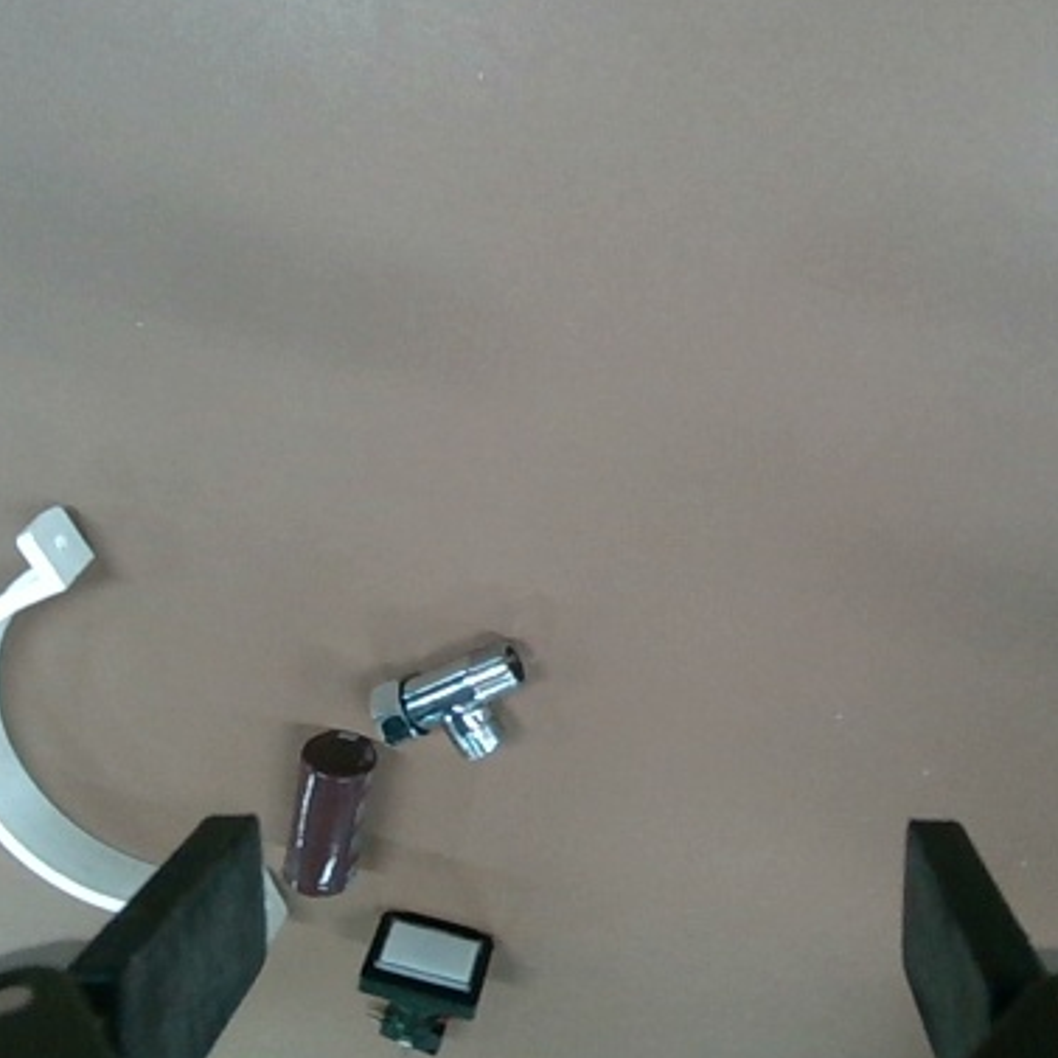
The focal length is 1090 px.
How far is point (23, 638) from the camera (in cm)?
44.0
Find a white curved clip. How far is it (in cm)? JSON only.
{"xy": [1, 742], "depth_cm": 45.3}
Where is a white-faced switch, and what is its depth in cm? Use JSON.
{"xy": [425, 966], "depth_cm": 44.8}
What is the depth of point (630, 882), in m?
0.455
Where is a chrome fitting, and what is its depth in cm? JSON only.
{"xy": [453, 694], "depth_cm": 41.0}
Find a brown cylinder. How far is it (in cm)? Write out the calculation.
Position in the image: (329, 809)
Opposite edges: (306, 896), (346, 730)
Apparent span = √((346 − 306)² + (896 − 730)²) = 171 px
True span ≈ 6.9 cm
Depth = focal length × true span ÷ apparent span = 1090 × 6.9 ÷ 171 = 44.0 cm
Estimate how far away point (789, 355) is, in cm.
37.8
